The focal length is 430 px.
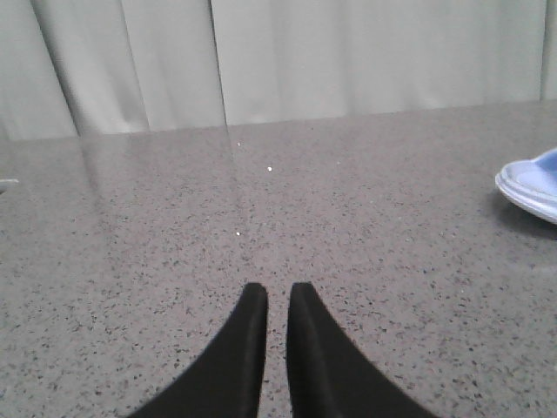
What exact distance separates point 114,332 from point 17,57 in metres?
0.556

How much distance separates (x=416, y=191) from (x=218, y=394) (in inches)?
13.06

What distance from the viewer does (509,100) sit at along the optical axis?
593 millimetres

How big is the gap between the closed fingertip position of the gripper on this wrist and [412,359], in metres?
0.118

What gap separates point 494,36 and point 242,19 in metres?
0.330

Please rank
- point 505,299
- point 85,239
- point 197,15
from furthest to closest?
point 197,15, point 85,239, point 505,299

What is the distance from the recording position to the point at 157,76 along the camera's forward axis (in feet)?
2.023

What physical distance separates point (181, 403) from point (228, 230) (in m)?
0.279

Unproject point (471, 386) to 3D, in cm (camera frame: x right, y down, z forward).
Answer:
(8.3, 8.4, 18.8)

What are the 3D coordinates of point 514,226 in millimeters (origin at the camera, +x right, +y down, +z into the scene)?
(164, 24, 301)

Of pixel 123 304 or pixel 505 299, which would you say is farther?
pixel 123 304

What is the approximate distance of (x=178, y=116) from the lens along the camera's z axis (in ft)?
2.104

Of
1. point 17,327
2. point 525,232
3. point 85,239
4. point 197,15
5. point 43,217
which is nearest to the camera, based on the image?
point 17,327

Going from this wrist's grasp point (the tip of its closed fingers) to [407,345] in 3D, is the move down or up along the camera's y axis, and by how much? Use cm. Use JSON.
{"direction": "down", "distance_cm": 4.3}

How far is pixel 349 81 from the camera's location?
60.5 cm

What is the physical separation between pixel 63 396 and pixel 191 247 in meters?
0.133

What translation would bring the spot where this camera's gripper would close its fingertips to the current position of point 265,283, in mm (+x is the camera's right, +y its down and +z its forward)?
(-8, 25, 154)

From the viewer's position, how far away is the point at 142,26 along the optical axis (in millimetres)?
586

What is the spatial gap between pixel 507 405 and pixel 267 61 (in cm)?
50.4

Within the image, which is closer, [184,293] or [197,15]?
[184,293]

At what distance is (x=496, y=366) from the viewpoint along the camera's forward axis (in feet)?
0.643

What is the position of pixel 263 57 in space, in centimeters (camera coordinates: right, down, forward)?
(-2.2, -18.4, 59.0)

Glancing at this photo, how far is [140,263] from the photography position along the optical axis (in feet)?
1.013

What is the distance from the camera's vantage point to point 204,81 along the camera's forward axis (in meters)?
0.613

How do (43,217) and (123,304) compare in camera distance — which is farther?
(43,217)

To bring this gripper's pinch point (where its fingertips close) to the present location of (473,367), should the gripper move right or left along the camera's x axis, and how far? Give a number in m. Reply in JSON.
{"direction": "right", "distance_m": 0.089}

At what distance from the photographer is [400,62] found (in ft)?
1.933
